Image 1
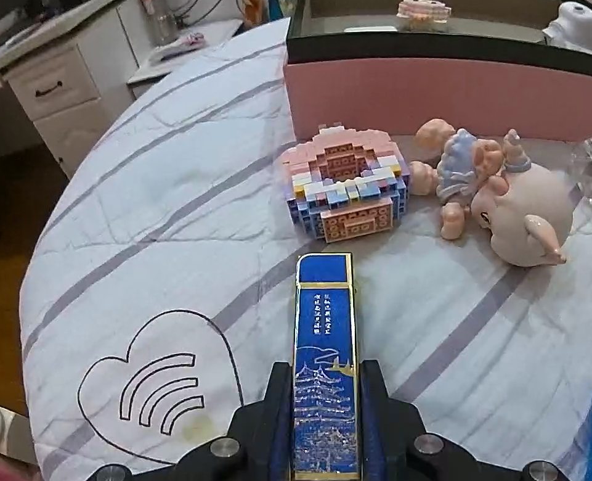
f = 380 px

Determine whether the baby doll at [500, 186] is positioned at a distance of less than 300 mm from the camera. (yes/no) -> yes
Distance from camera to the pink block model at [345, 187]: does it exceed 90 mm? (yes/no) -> yes
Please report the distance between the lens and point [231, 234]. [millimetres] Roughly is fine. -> 163 mm.
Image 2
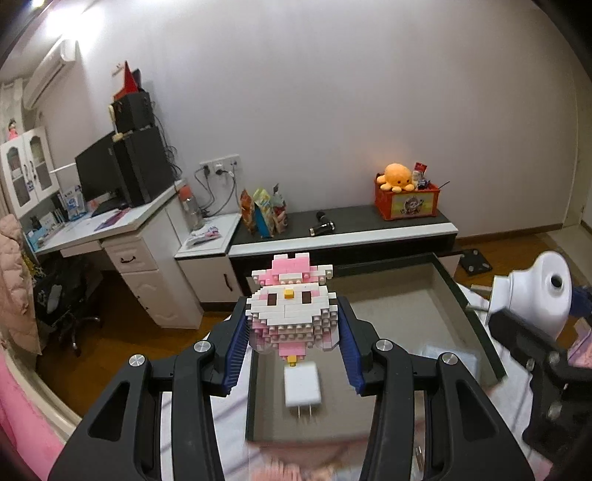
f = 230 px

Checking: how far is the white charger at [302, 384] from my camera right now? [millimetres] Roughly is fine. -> I'd say 220 mm.
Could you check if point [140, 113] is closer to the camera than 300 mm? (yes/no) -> no
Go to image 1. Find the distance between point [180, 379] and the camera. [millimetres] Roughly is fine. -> Estimated at 123 mm.
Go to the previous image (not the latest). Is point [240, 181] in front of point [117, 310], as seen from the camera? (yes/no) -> no
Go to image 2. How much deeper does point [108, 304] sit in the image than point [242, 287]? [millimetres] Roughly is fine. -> By about 248 mm.
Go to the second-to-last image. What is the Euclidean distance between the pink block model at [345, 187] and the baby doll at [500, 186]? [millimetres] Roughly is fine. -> My estimate is 59 mm.
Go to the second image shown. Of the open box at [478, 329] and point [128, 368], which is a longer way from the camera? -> The open box at [478, 329] is the farther one.
